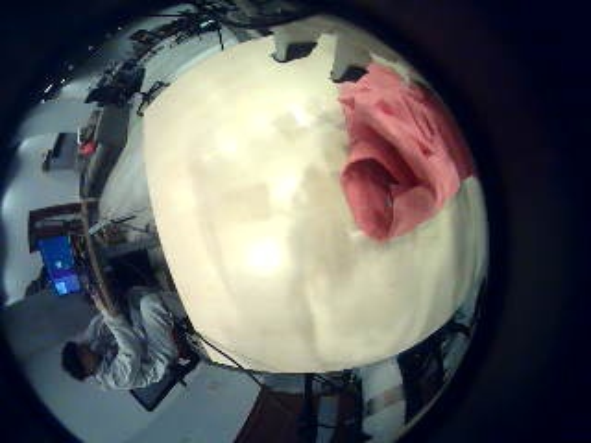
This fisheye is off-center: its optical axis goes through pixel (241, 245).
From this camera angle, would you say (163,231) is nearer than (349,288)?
No

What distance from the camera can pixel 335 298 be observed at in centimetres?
16.2

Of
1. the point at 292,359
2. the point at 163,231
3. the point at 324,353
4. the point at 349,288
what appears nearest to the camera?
the point at 349,288

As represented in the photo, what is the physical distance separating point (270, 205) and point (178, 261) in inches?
8.24

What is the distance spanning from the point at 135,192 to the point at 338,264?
83.66 inches

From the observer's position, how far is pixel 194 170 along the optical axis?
210 mm

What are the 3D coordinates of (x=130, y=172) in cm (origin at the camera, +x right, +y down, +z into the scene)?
(-159.2, -104.8, 147.8)

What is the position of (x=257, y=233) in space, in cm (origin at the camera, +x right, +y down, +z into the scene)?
(2.2, -1.7, 18.9)

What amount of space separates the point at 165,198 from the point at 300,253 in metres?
0.267

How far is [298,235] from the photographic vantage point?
168 millimetres

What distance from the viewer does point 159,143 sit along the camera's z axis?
0.234 meters

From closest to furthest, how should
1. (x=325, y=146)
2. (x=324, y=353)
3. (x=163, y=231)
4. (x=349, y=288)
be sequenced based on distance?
(x=325, y=146), (x=349, y=288), (x=324, y=353), (x=163, y=231)

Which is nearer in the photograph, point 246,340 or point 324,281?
point 324,281

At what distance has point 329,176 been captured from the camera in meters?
0.137

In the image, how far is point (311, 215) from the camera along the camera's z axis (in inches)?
6.15

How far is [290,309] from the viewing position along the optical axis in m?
0.191

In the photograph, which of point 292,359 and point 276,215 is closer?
point 276,215

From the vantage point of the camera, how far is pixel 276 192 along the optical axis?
0.552 feet

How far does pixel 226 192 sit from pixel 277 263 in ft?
0.413

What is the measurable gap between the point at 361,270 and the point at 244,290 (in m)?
0.172

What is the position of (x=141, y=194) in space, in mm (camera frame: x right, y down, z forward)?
(-1239, -631, 1412)

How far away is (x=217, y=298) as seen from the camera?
0.243 metres

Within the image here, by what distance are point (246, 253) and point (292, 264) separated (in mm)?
67
